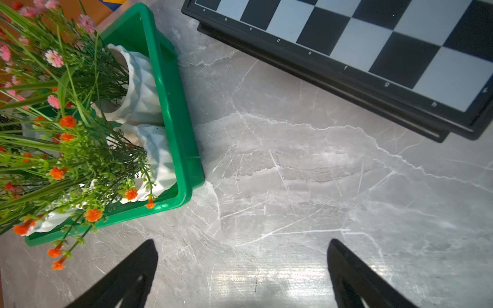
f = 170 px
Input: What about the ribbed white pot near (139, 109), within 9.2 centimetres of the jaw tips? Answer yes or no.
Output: no
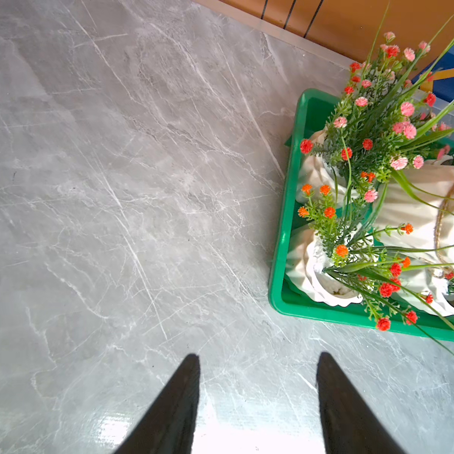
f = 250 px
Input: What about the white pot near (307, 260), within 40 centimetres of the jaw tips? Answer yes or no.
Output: yes
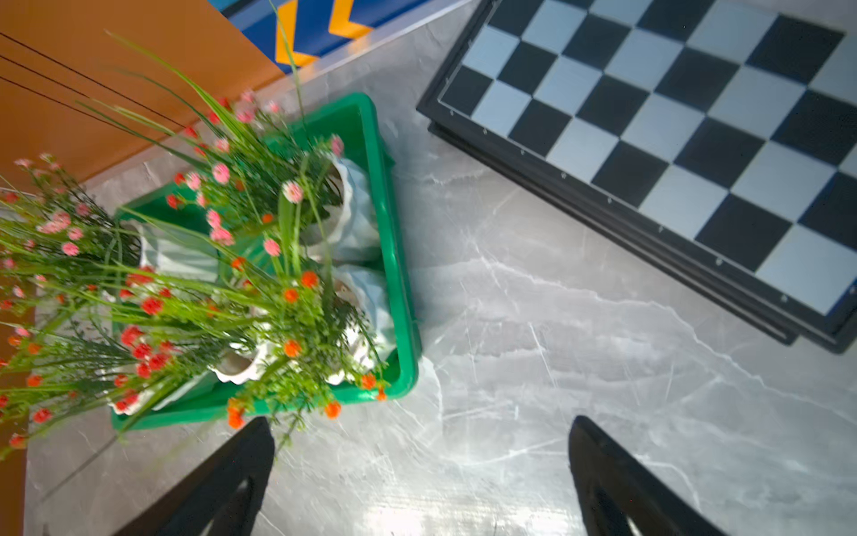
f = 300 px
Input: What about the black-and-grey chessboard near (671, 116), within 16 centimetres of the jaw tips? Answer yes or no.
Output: no
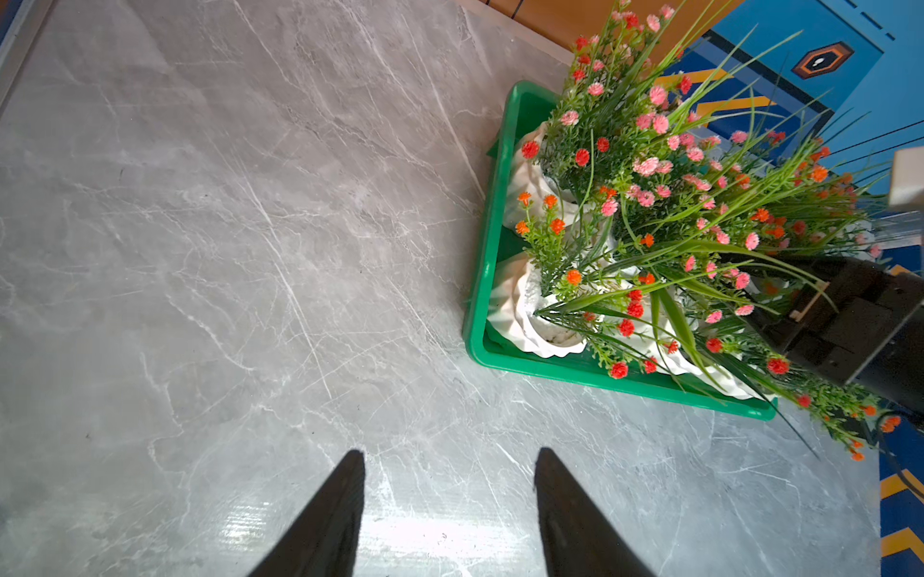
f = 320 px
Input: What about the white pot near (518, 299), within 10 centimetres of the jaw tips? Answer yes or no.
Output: no
